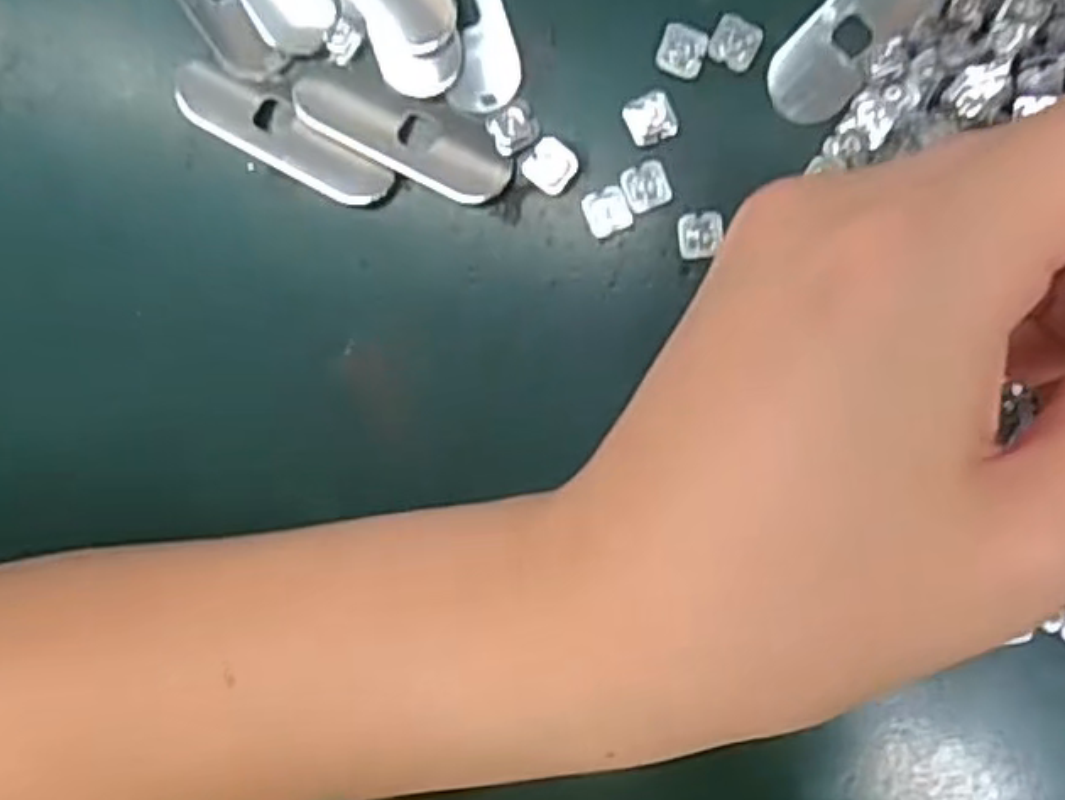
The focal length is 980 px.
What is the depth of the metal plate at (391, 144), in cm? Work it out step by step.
Edge pixels: (295, 82), (509, 183)
True span ~ 5.3 cm
Apparent span = sqrt((509 - 295)**2 + (183 - 82)**2) = 237 px
Depth = focal length * true span / apparent span = 980 * 5.3 / 237 = 21.9 cm
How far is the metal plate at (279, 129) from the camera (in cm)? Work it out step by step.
Edge pixels: (175, 80), (392, 193)
True span ~ 5.5 cm
Apparent span = sqrt((392 - 175)**2 + (193 - 80)**2) = 245 px
Depth = focal length * true span / apparent span = 980 * 5.5 / 245 = 22.0 cm
